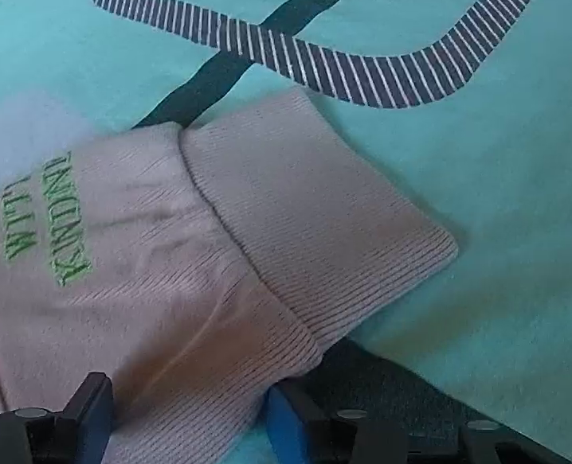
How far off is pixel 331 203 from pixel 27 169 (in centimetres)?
14.0

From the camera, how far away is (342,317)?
16.3 centimetres

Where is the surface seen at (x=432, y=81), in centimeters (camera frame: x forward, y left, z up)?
(23.1, -6.0, 6.0)

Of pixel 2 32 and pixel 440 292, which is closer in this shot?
pixel 440 292

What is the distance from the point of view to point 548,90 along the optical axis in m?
0.218

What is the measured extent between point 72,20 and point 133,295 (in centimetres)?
23.2

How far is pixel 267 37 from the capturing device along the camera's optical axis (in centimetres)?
27.1

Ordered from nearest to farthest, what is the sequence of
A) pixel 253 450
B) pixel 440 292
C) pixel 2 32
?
pixel 253 450 → pixel 440 292 → pixel 2 32

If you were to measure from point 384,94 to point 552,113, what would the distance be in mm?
67

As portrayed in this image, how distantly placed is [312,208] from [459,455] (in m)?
0.116

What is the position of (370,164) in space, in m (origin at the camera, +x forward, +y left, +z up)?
(0.205, -0.030, 0.023)

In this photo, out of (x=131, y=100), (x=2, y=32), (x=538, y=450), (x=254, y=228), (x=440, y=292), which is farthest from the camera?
(x=2, y=32)

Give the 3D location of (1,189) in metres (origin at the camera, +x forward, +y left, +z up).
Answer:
(0.223, 0.116, 0.018)

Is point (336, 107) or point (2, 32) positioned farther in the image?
point (2, 32)

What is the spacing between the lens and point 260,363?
0.149 metres

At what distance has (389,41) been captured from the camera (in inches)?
9.94

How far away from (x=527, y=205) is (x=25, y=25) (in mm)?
320

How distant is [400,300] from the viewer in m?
0.169

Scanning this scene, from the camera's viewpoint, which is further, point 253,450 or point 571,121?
point 571,121

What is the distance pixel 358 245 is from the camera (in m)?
0.179

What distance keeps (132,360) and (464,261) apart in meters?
0.101

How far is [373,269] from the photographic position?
17.2 cm

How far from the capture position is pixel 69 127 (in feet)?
0.845
